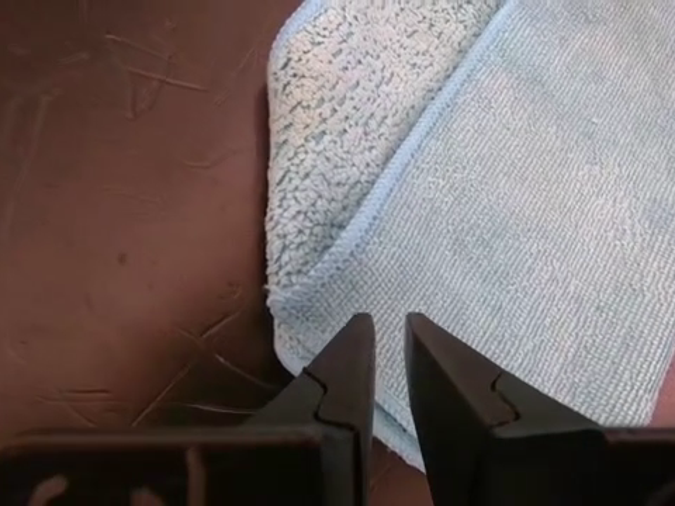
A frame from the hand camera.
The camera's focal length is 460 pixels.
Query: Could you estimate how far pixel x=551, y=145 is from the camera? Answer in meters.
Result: ~0.161 metres
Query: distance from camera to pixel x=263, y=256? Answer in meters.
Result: ~0.129 metres
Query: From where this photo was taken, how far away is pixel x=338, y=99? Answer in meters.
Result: ~0.138 metres
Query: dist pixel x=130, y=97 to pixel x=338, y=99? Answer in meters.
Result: ~0.059 metres
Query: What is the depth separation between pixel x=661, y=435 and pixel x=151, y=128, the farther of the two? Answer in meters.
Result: ~0.093 metres
